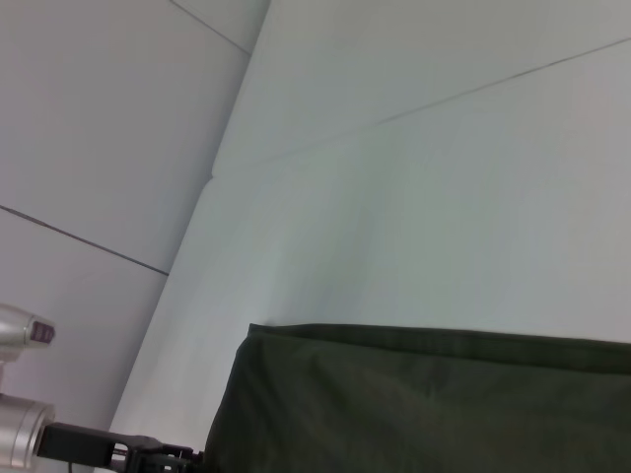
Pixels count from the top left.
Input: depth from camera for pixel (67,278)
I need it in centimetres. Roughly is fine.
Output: The camera is 82 cm from pixel (67,278).
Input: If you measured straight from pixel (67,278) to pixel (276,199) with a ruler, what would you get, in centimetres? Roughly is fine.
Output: Close to 33 cm.
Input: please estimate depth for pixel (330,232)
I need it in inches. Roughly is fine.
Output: Depth: 23 in.
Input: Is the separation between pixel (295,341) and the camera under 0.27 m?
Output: No
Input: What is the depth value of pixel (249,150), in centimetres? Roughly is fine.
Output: About 83 cm from the camera.
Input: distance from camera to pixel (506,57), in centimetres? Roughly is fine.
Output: About 48 cm from the camera.
